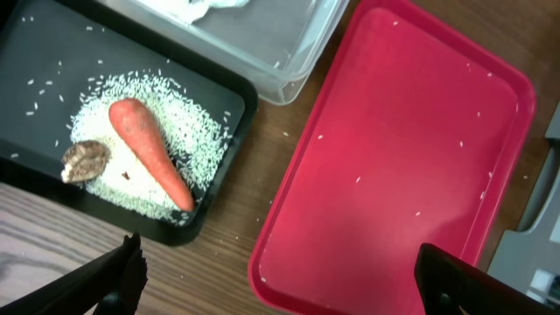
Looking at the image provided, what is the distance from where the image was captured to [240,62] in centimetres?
25.0

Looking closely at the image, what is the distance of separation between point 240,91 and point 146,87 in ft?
0.331

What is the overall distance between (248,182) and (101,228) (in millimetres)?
167

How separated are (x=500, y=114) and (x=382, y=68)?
19.6 cm

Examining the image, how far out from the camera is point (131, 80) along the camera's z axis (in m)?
0.303

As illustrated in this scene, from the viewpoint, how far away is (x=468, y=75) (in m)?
0.391

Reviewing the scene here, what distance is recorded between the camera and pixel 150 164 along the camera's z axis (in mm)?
287

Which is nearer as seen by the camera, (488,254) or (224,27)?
(224,27)

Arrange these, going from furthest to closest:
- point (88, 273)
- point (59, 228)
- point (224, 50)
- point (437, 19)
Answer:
1. point (437, 19)
2. point (59, 228)
3. point (224, 50)
4. point (88, 273)

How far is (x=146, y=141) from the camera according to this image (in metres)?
0.281

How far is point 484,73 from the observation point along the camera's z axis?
0.397m

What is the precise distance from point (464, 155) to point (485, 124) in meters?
0.056

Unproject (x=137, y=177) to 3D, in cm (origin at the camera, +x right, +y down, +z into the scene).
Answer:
(-15.5, 2.0, 30.5)

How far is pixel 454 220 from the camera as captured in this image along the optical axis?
394 mm

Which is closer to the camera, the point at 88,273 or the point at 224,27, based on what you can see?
the point at 88,273

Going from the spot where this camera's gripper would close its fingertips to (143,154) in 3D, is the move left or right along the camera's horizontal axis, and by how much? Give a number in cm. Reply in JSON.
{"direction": "left", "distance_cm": 13.6}

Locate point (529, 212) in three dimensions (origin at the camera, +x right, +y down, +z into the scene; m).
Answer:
(0.371, 0.080, 0.420)

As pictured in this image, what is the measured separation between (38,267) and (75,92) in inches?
7.40

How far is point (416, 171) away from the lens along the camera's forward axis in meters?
0.379

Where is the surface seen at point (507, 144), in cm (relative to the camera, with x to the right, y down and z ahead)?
(32.9, -2.0, 40.7)

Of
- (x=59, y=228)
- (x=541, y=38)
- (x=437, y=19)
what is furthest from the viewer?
(x=541, y=38)

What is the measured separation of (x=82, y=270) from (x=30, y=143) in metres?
0.304

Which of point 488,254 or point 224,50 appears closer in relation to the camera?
point 224,50

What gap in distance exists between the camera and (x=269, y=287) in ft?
1.128

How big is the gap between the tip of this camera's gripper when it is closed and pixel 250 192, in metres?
0.244

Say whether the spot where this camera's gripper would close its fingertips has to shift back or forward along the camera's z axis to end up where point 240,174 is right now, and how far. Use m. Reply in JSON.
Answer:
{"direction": "forward", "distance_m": 0.238}

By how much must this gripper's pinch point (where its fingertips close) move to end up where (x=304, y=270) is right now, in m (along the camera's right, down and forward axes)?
(0.030, 0.106, 0.256)
